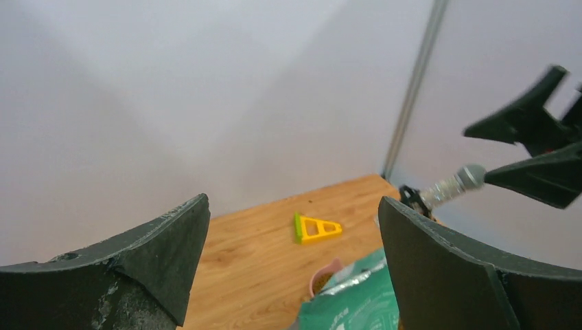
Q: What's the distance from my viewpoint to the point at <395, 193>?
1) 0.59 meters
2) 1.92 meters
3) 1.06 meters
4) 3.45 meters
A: 3)
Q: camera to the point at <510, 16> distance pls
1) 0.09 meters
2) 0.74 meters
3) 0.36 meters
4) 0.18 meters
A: 2)
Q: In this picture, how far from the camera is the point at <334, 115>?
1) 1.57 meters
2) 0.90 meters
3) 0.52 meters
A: 2)
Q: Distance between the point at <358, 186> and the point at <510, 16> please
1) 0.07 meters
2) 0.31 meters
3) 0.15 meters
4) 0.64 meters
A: 4)
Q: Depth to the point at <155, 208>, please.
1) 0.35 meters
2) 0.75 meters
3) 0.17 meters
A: 2)
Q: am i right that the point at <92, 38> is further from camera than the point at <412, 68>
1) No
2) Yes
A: 1)
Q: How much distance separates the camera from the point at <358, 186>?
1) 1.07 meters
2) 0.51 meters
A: 1)
